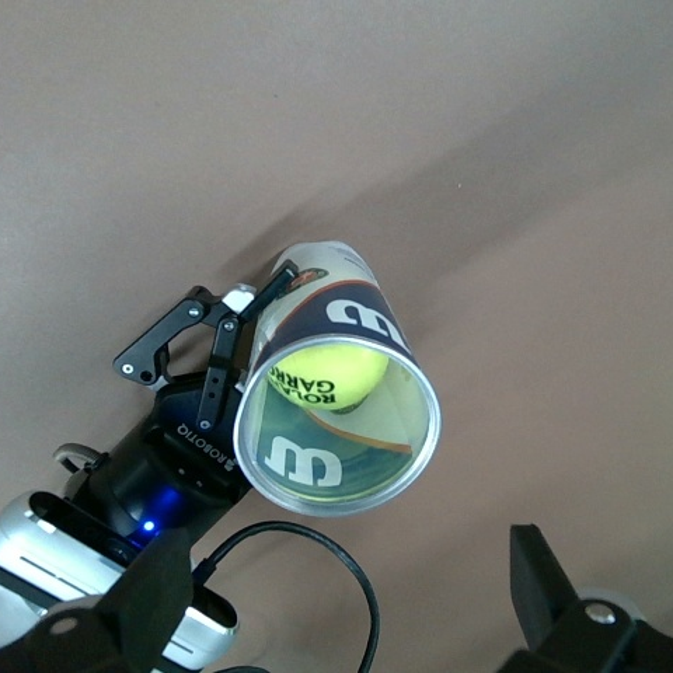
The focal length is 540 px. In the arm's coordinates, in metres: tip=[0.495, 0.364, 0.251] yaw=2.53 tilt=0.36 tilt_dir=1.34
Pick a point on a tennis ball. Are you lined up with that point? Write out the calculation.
Tennis ball: pixel (334, 377)
Going straight down, the gripper lands at: (332, 380)
Error right in the image ≈ 0.002 m
Error up in the image ≈ 0.001 m
Image right, in the arm's axes = (cos(yaw), sin(yaw)) = (cos(2.53), sin(2.53)) = (-0.819, 0.574)
Image up, in the arm's axes = (-sin(yaw), cos(yaw)) = (-0.574, -0.819)
Move = error right · image right + error up · image up = 0.002 · (-0.819, 0.574) + 0.001 · (-0.574, -0.819) = (-0.002, 0.000) m
Goal = tip + move = (0.495, 0.364) + (-0.002, 0.000) = (0.493, 0.364) m
Length of the move = √((-0.002)² + 0.000²) = 0.002 m
Lined up (within 0.02 m)? 0.002 < 0.02, so yes
